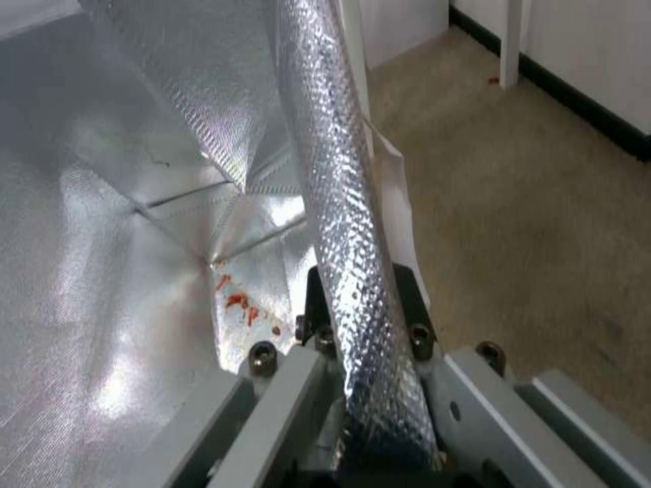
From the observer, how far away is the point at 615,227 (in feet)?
2.454

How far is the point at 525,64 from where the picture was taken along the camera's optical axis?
43.06 inches

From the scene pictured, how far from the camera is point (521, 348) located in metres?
0.669

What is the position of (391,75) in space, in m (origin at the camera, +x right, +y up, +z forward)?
(0.267, 0.536, 1.367)

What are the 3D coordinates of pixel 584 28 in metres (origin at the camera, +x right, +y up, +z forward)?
(0.682, 0.436, 0.862)

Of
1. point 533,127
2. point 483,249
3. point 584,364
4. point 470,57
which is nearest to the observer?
point 584,364

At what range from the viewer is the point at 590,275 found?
2.319 ft

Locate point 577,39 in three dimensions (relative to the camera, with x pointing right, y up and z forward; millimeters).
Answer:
(685, 427, 891)

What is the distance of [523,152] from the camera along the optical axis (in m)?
0.941

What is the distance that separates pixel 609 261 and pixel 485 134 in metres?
0.445

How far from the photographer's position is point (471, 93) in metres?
1.149

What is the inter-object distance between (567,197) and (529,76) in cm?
43.1

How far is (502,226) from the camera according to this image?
0.835m

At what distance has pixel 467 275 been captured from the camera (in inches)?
31.11

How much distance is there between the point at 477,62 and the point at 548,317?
84.3 centimetres

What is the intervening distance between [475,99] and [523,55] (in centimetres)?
18.6

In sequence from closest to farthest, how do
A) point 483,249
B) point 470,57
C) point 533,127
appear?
1. point 483,249
2. point 533,127
3. point 470,57

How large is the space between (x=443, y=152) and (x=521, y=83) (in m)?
0.347

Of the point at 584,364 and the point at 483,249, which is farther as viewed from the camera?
the point at 483,249

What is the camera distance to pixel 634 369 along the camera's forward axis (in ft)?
1.958

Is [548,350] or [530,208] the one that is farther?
[530,208]

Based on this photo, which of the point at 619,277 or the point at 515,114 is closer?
the point at 619,277

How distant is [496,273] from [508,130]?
0.424 metres
